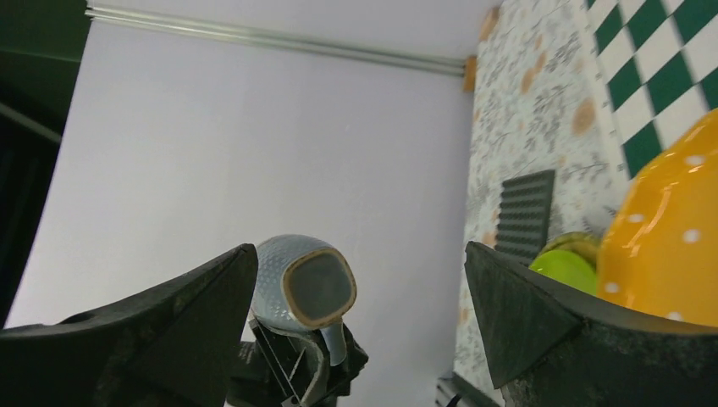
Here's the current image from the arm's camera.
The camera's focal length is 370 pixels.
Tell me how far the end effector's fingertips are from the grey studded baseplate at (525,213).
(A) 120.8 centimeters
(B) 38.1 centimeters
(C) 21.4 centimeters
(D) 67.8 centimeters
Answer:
(B) 38.1 centimeters
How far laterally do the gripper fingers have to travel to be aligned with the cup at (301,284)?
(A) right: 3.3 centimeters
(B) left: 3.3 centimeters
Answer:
(B) left: 3.3 centimeters
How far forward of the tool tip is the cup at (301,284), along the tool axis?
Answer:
1.5 centimeters
